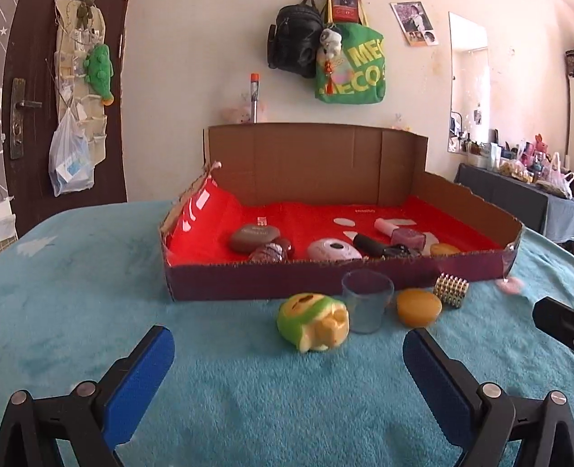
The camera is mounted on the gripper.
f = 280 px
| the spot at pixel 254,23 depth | 105cm |
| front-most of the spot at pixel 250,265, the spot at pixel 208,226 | The spot at pixel 250,265 |
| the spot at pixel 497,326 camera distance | 18cm |
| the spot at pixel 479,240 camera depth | 29cm |
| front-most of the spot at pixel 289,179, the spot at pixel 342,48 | The spot at pixel 289,179 |
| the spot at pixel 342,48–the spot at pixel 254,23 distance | 46cm |
